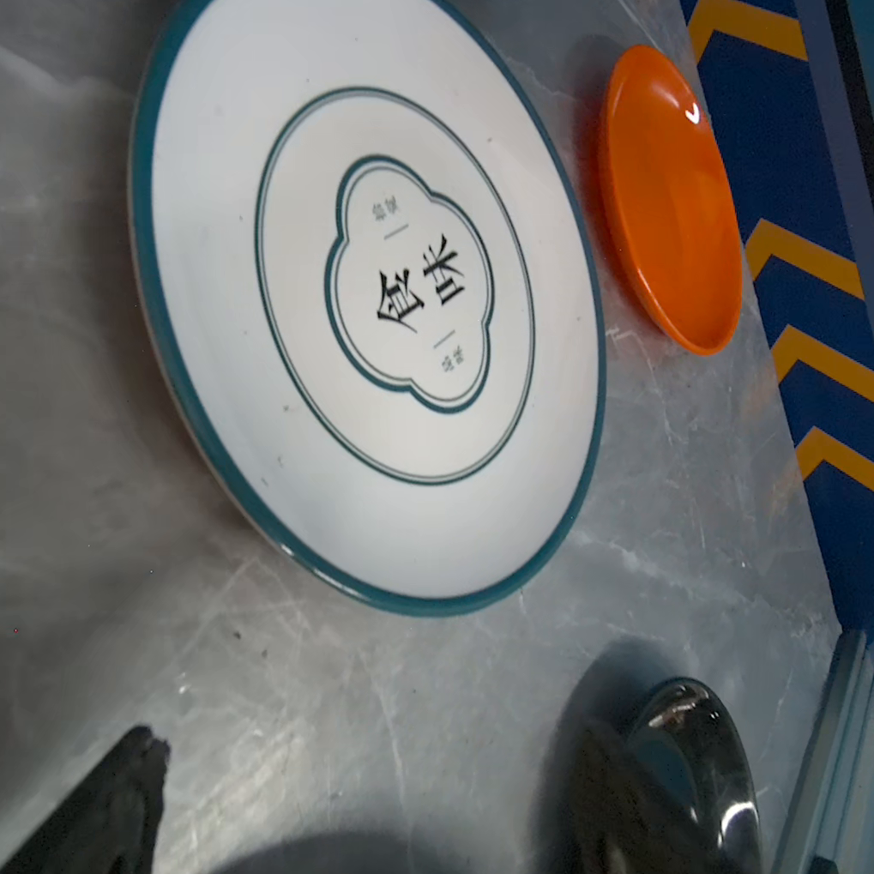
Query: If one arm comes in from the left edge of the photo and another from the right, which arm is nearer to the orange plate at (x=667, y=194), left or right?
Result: right
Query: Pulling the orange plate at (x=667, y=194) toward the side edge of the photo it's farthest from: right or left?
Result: left
